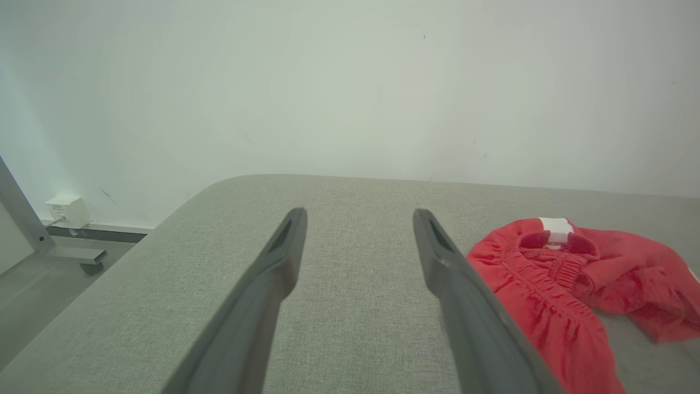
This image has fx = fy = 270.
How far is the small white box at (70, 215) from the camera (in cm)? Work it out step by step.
Real span: about 12.1 cm
Edge pixels: (59, 194), (78, 228)
Span in pixels = sqrt((78 - 59)^2 + (228 - 194)^2) = 39 px
Depth = focal length * real span / span in pixels = 270 * 12.1 / 39 = 83.8 cm
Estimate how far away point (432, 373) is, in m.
0.188
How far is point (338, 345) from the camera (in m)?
0.206
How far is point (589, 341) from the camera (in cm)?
13.7
